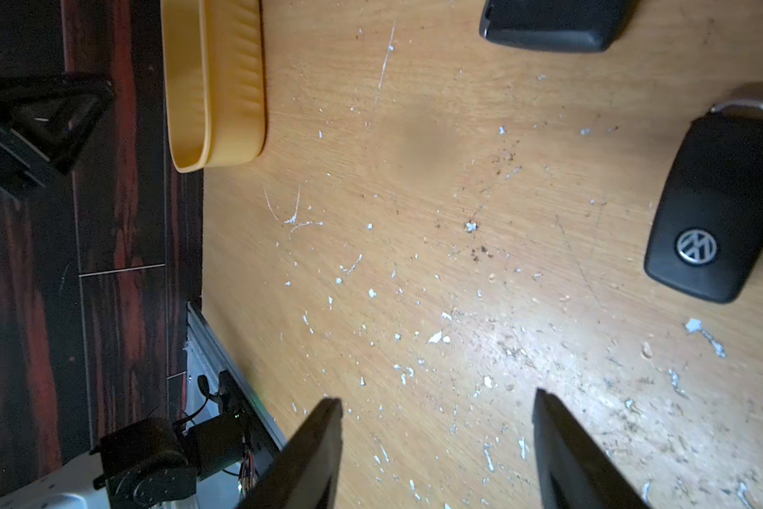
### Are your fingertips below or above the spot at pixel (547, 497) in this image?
above

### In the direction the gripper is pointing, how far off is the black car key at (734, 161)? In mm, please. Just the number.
53

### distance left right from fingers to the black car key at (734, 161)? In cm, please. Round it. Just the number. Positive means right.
11

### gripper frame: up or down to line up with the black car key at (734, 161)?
up

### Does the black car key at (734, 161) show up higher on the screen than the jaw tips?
yes

